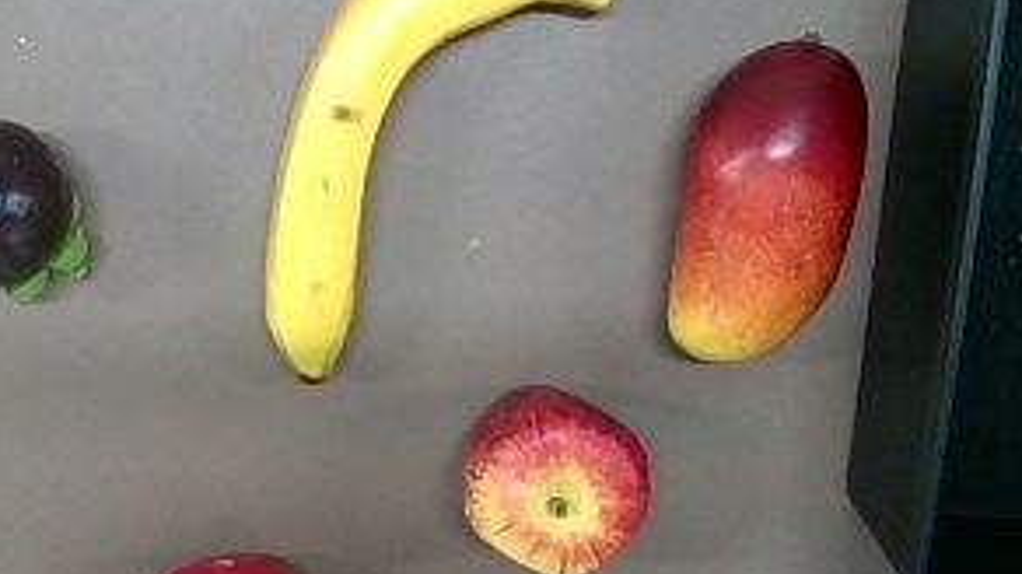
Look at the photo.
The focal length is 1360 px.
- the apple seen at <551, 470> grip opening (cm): 7.0
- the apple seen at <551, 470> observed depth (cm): 49.2
